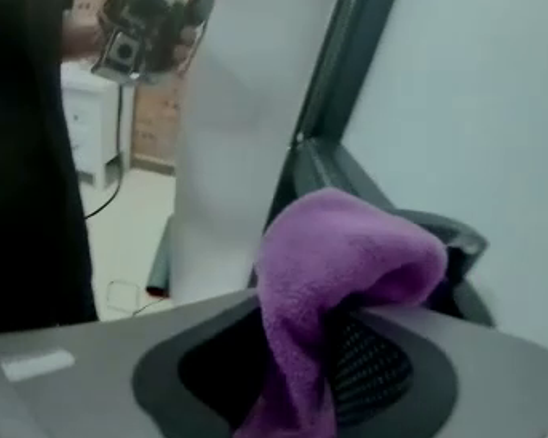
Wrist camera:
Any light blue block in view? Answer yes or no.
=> no
Looking at this photo, is the cloth near (331,283) farther from the camera than the point at (251,61)? Answer yes or no.
=> no
